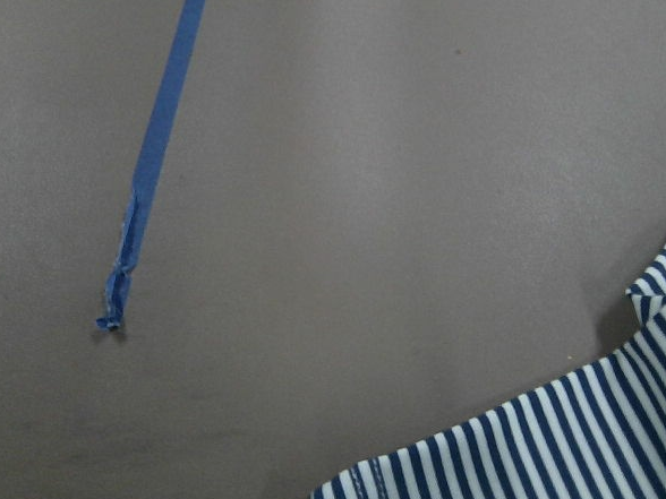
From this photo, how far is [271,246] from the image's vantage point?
0.638 feet

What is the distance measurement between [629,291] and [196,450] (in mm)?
154

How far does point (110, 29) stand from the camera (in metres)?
0.238

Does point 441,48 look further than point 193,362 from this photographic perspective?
Yes

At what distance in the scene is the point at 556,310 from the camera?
0.606 ft

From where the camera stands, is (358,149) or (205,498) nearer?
(205,498)

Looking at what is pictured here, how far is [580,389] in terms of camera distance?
173 mm

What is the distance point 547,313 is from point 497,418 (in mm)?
42

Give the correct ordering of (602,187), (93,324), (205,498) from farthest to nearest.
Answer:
(602,187) > (93,324) > (205,498)

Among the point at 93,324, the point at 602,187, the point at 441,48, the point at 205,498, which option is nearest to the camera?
the point at 205,498

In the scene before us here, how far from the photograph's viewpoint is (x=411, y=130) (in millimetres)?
216

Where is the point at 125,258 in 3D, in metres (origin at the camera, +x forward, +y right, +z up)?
(0.192, -0.076, -0.003)

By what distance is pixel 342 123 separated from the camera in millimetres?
217

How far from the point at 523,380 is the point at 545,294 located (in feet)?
0.106

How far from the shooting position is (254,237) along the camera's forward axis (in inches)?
7.71

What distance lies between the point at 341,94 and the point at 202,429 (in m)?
0.142

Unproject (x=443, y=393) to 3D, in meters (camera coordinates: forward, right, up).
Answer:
(0.173, 0.036, -0.047)

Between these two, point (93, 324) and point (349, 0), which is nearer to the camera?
point (93, 324)

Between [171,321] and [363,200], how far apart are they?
0.272 ft

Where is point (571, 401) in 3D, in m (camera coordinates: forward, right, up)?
(0.171, 0.077, -0.049)

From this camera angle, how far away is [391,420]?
170 mm

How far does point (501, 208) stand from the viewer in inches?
7.91

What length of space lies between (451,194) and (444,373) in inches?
2.73
